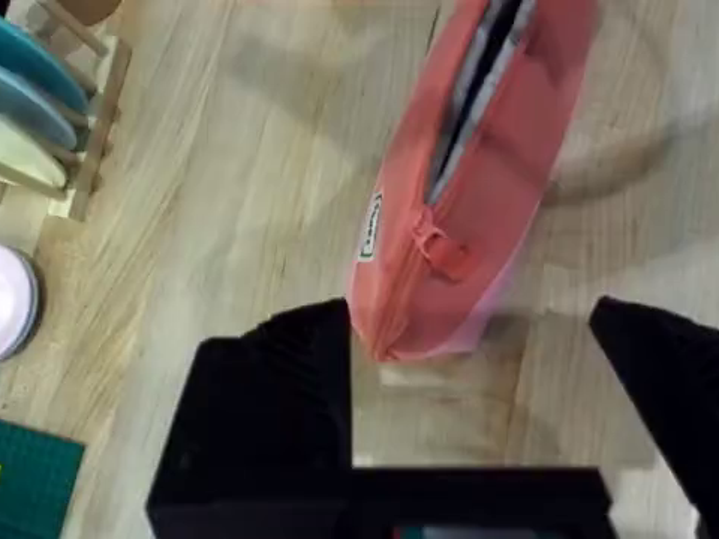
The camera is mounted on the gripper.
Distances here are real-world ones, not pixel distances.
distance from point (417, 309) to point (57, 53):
0.335m
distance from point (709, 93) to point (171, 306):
0.336m
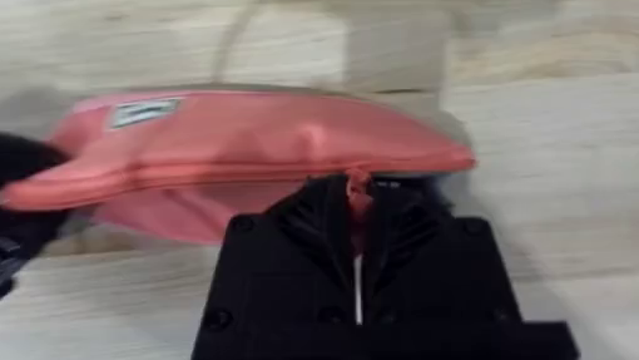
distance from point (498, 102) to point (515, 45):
0.035m
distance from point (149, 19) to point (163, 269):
0.159m
